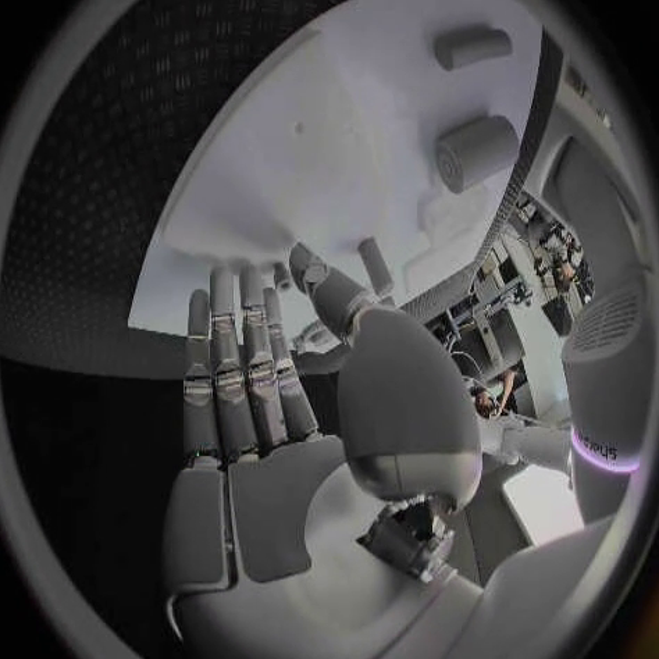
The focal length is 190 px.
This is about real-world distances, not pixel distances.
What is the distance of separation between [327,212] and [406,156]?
64 mm

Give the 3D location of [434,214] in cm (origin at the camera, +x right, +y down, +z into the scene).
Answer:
(10.6, -9.2, 15.9)

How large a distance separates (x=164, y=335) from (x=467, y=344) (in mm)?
1561

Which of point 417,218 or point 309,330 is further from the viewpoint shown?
point 309,330

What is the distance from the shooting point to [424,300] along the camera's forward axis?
439mm

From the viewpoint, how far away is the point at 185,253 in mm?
97

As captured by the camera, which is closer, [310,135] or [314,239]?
[310,135]

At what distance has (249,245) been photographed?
10.7 centimetres

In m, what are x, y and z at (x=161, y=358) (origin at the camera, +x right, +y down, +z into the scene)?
(-0.221, 0.030, 0.186)

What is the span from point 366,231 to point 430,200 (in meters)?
0.070

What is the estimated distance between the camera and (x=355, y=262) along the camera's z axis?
0.555 ft

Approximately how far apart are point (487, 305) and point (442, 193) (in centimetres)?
136.5

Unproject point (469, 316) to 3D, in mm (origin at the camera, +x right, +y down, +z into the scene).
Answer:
(987, -75, 1111)

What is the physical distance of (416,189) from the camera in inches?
4.99

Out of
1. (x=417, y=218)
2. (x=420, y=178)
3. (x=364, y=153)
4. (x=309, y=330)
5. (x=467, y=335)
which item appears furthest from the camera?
(x=467, y=335)

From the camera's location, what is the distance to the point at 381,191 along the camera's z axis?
11.4cm

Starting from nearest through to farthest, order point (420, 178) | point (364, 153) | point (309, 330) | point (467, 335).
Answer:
point (364, 153), point (420, 178), point (309, 330), point (467, 335)

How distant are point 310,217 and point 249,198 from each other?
4.0cm

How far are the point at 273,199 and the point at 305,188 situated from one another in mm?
18

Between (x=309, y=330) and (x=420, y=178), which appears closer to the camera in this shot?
(x=420, y=178)

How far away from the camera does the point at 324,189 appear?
97mm

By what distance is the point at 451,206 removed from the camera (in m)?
0.154

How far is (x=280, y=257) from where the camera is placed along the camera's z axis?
0.128 m
